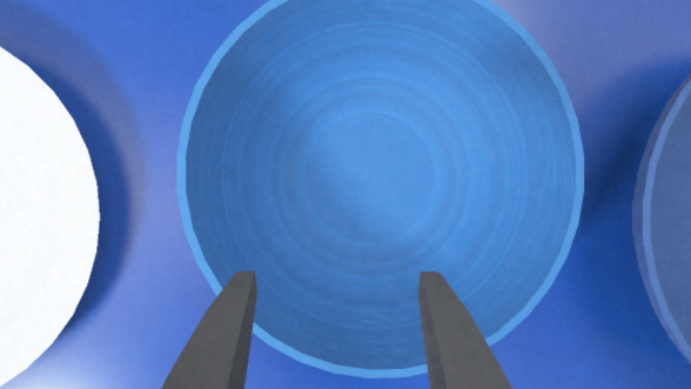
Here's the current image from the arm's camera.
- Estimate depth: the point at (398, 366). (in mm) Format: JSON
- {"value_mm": 205}
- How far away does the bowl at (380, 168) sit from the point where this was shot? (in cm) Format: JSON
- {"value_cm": 25.5}
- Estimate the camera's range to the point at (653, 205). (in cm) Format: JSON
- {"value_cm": 25.3}
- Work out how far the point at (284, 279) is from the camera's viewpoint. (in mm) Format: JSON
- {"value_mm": 234}
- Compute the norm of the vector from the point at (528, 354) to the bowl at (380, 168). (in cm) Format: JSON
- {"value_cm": 11.0}
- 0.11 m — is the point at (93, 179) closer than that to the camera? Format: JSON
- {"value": false}
